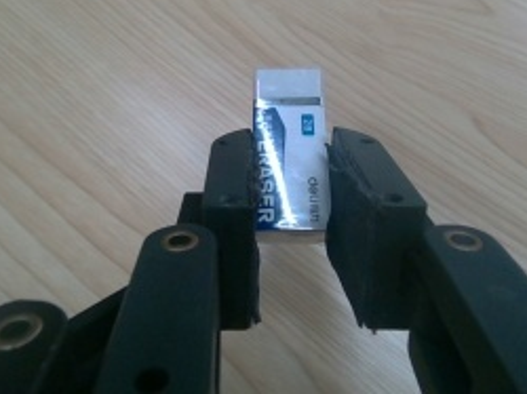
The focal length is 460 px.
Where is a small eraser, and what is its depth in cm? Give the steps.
Location: (287, 154)
Edges: (258, 152), (326, 151)
Size in pixels = sqrt((326 - 258)^2 + (152 - 151)^2) = 68 px
Physical size ≈ 1.4 cm
Distance = focal length * physical size / size in pixels = 460 * 1.4 / 68 = 9.5 cm
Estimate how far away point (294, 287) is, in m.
0.14
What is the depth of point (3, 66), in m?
0.19
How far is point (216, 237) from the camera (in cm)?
7.3
